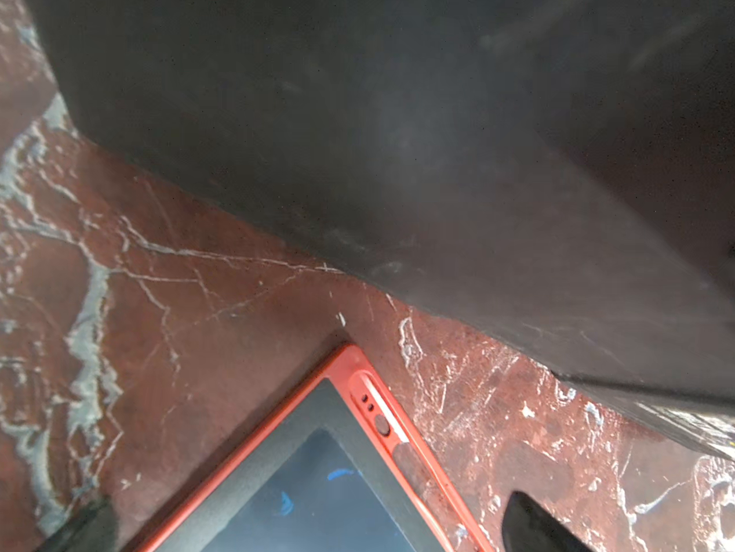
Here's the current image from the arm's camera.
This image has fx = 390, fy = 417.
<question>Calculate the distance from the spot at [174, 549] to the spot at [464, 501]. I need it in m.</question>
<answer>0.110</answer>
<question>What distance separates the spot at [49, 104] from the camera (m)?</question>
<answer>0.091</answer>
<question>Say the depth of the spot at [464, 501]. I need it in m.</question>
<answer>0.159</answer>
